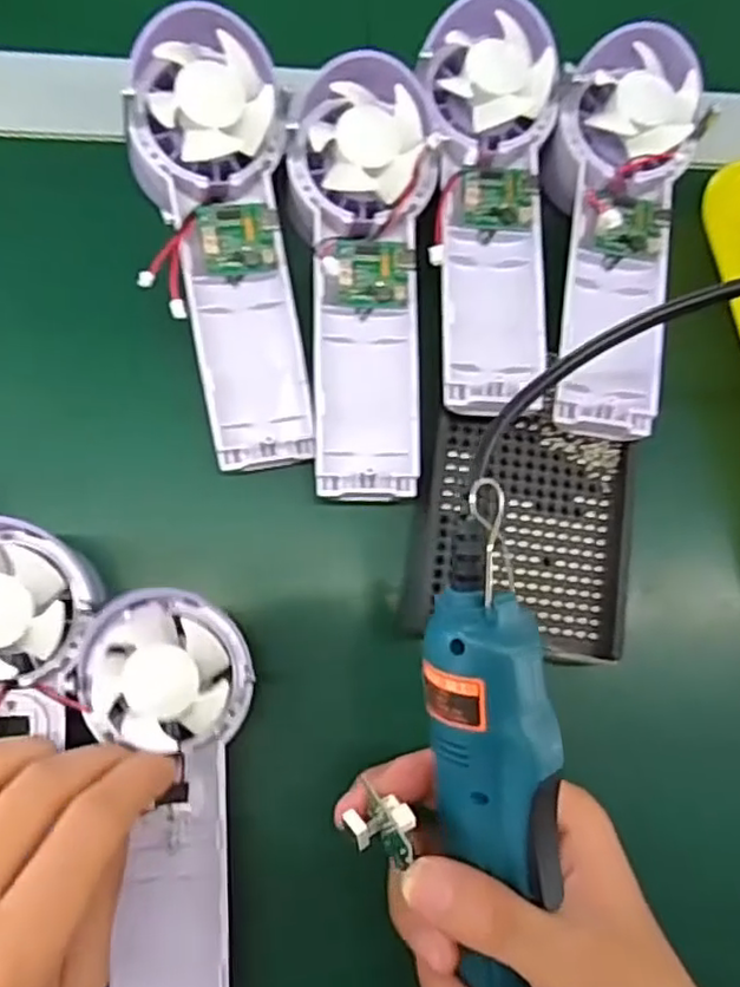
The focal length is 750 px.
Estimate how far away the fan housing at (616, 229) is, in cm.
32.6
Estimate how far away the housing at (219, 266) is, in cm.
31.0
